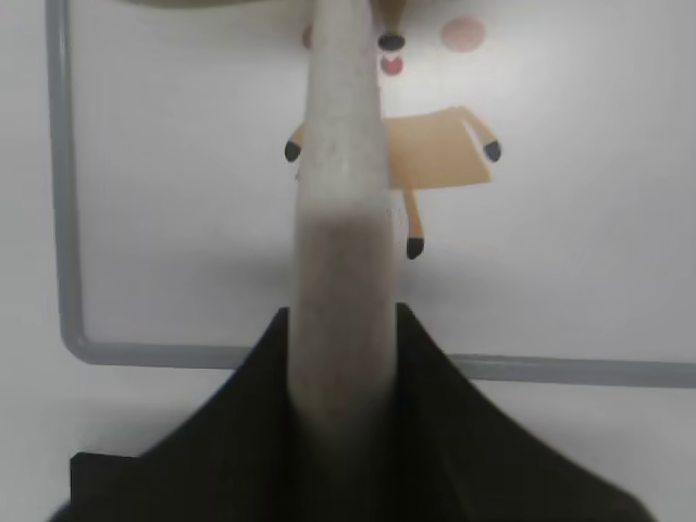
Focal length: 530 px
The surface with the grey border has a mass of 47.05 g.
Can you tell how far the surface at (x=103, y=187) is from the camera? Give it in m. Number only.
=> 0.181
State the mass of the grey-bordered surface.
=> The grey-bordered surface has a mass of 47.05 g.
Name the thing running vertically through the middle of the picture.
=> A long, pale, rounded object
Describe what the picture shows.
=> A blurry, pale, elongated object extends up from dark gripper parts, over a white, grey-edged surface decorated with a cartoon animal.
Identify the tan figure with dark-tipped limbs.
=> It is a cartoon animal printed on a pale surface.
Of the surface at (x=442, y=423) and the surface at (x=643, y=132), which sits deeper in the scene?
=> surface at (x=643, y=132)
